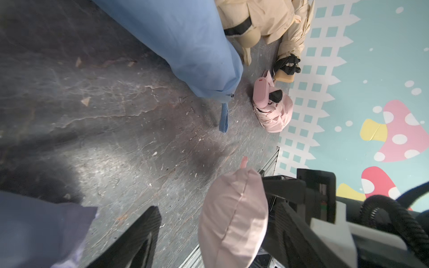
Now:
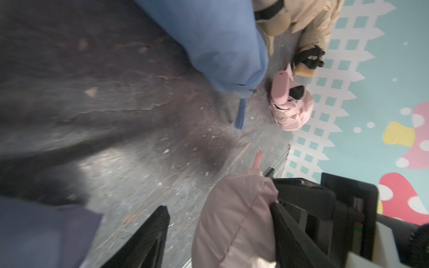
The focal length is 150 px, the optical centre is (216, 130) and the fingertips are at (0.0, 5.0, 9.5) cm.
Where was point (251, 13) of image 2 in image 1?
[222, 31]
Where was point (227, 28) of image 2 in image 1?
[200, 44]
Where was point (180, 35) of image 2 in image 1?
[161, 51]
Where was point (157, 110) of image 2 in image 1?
[145, 116]
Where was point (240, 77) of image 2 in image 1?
[217, 84]
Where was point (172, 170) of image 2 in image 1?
[161, 172]
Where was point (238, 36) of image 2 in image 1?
[211, 50]
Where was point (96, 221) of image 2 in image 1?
[92, 214]
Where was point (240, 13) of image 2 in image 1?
[212, 31]
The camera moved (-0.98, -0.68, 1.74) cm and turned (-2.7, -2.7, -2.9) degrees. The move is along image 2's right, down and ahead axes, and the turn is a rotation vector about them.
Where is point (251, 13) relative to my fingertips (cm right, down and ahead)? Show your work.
In image 1: (222, 31)
Lens distortion: small
Corrected for the turn = (222, 31) rotated by (2.7, 2.7, 2.9) degrees = (235, 21)
Disparity in x = 235 - 251 = -16 px
Pixels from centre = 235 - 216 = 19 px
Depth = (focal length × move right - pixels from centre × move ahead) / disparity = (150 × (-0.98) - 19 × 1.74) / (-16) = (-147 - 33.06) / (-16) = -180.06 / (-16) = 11.3 cm
Right of the camera ≈ 2.6 cm
Down from the camera ≈ -8.3 cm
From the fingertips = (right, down, depth) - fingertips = (2.6, -8.3, 11.3) - (0.0, 5.0, 9.5) = (2.6, -13.3, 1.8) cm
Between the fingers? no
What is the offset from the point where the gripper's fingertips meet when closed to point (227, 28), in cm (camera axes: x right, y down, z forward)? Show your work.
In image 1: (200, 44)
Lens distortion: small
Corrected for the turn = (200, 44) rotated by (2.7, 2.7, 2.9) degrees = (211, 34)
Disparity in x = 211 - 227 = -16 px
Pixels from centre = 211 - 216 = -5 px
Depth = (focal length × move right - pixels from centre × move ahead) / disparity = (150 × (-0.98) - (-5) × 1.74) / (-16) = (-147 - (-8.7)) / (-16) = -138.3 / (-16) = 8.6 cm
Right of the camera ≈ 0.6 cm
Down from the camera ≈ -5.5 cm
From the fingertips = (right, down, depth) - fingertips = (0.6, -5.5, 8.6) - (0.0, 5.0, 9.5) = (0.6, -10.5, -0.9) cm
Between the fingers? no
